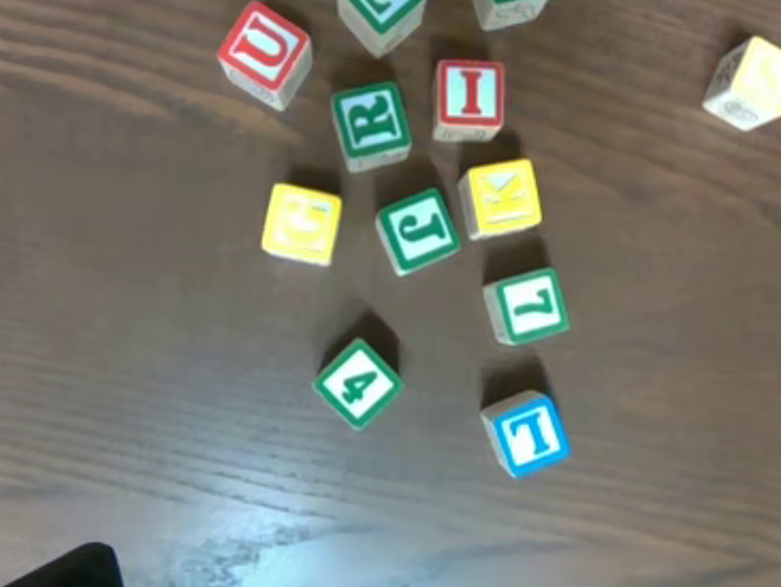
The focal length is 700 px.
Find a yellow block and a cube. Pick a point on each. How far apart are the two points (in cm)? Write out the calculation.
Yellow block: pixel (304, 210), depth: about 30.6 cm
Cube: pixel (758, 73), depth: about 33.4 cm
Difference in the image plane: about 22.6 cm
Depth difference = 33.4 - 30.6 = 2.8 cm
Distance = sqrt(difference in the image plane^2 + depth difference^2) = sqrt(22.6^2 + 2.8^2) = 22.8 cm
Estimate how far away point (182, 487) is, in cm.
33.1
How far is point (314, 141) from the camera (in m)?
0.335
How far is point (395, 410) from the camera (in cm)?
34.5
